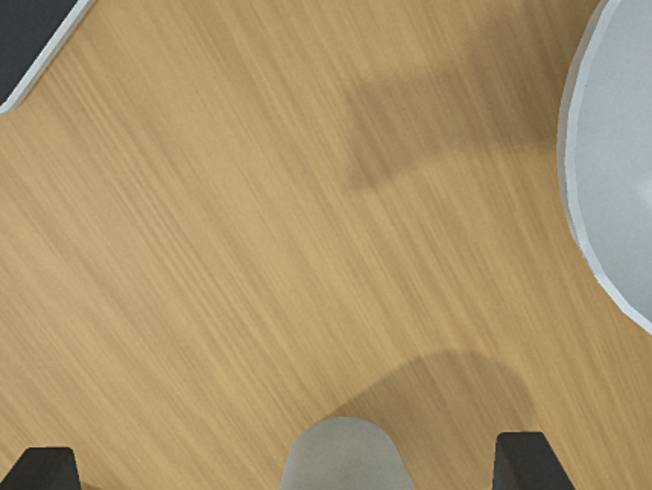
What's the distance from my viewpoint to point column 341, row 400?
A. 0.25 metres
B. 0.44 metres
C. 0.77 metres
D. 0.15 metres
A
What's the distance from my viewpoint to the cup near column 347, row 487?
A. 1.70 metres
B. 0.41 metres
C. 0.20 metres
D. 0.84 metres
C
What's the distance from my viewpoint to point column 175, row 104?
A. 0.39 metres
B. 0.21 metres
B
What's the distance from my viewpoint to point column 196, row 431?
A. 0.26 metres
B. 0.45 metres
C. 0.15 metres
A
